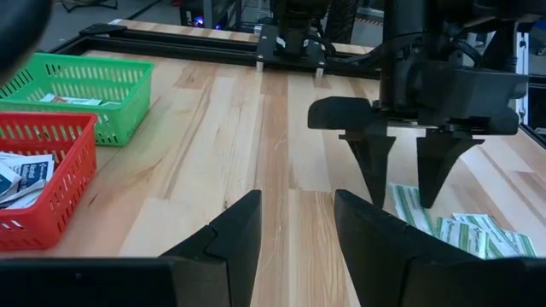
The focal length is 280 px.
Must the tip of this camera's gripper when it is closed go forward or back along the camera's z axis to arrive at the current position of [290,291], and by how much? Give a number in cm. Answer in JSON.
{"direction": "forward", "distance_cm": 9.3}

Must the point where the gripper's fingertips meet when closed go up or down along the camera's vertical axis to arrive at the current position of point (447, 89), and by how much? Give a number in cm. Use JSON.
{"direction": "up", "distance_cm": 6.6}

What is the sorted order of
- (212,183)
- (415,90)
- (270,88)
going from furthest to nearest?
(270,88)
(212,183)
(415,90)

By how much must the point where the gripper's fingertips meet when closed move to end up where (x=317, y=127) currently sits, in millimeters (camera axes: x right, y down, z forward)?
(26, -43, 125)

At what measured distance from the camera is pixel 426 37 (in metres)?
0.228

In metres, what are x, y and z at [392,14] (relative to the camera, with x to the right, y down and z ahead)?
(0.101, -0.122, 0.236)

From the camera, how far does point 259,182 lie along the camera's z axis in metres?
0.284

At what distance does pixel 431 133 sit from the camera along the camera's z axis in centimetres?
27.2

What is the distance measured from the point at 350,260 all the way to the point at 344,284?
13.9 centimetres

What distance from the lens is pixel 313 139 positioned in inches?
13.76

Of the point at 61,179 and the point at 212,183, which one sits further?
the point at 212,183

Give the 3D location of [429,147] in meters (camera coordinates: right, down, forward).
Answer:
(0.153, -0.008, 0.272)

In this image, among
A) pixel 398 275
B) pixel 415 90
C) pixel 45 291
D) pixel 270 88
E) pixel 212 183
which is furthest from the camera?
pixel 270 88

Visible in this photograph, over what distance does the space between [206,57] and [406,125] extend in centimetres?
37.4

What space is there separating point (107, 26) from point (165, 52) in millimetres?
141

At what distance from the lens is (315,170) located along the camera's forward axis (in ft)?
1.003

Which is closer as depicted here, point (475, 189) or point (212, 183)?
point (212, 183)

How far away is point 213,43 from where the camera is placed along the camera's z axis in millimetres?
537

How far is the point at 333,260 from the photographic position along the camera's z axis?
224 millimetres

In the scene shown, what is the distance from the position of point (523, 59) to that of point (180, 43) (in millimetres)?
596

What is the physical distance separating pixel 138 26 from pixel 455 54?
610mm

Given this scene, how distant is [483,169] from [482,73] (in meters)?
0.204

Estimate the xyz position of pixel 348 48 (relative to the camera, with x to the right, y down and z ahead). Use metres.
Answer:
(0.167, -0.245, 0.625)

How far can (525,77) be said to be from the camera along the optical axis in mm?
194

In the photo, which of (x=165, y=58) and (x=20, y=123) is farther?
(x=165, y=58)

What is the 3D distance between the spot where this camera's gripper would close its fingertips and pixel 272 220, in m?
0.146

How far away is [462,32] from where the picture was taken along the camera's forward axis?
0.230m
